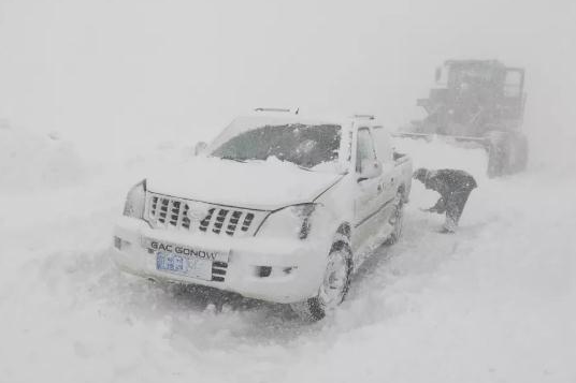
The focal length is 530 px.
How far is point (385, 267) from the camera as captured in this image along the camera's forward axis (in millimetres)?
5794

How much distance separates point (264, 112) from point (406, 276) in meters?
2.23

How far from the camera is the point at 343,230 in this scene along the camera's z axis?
14.8 ft

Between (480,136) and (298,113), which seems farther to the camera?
(480,136)

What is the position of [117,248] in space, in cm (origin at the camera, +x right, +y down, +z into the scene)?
(-136, 45, 425)

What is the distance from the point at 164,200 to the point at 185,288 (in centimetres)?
97

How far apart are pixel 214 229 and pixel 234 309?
884mm

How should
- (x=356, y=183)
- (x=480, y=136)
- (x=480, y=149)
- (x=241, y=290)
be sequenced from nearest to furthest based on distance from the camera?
1. (x=241, y=290)
2. (x=356, y=183)
3. (x=480, y=149)
4. (x=480, y=136)

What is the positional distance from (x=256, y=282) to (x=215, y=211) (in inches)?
23.8

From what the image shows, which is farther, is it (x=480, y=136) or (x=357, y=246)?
(x=480, y=136)

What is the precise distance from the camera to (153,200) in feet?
13.7

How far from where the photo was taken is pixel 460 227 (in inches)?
289

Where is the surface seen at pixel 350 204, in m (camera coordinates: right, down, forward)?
(0.55, 0.11, 4.64)

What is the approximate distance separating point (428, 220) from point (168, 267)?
4.99 meters

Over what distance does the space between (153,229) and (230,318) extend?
938mm

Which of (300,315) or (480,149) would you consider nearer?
(300,315)

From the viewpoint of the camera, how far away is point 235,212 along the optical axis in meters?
3.92

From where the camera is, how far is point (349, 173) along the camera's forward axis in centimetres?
476

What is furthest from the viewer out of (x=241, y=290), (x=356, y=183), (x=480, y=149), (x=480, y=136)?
(x=480, y=136)

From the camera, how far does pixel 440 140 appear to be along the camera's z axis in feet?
37.1

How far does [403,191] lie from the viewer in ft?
22.2

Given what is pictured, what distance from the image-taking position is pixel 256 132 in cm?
532

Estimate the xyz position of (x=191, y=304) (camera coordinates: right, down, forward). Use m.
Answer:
(-0.80, 0.94, 4.43)
